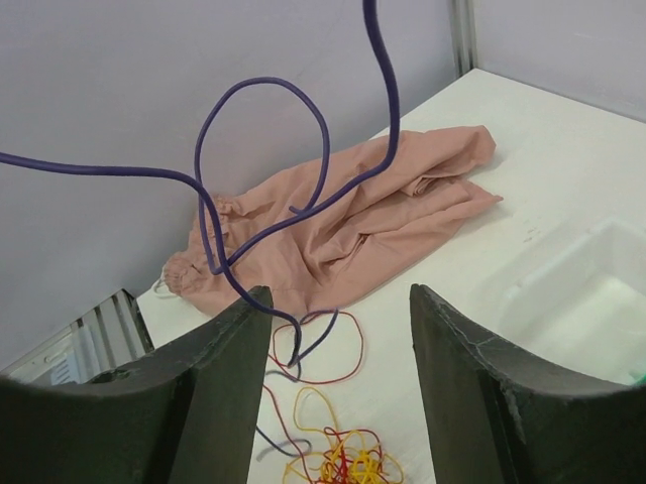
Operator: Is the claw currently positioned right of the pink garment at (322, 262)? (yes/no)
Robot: Yes.
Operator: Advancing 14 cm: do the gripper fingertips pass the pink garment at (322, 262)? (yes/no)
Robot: No.
